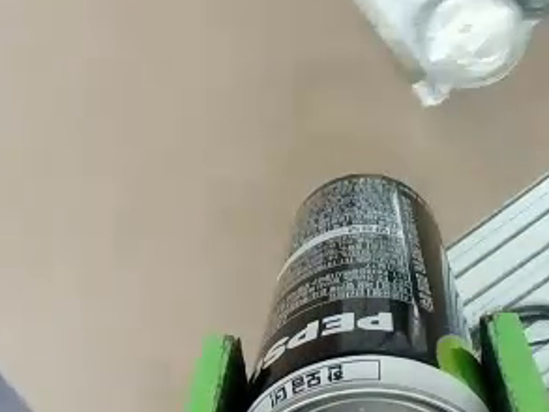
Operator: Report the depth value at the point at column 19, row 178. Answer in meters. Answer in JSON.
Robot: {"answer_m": 0.558}
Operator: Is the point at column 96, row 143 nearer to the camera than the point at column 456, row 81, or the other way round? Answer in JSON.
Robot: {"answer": "point at column 456, row 81"}
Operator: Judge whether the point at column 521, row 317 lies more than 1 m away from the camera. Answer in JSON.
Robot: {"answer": false}
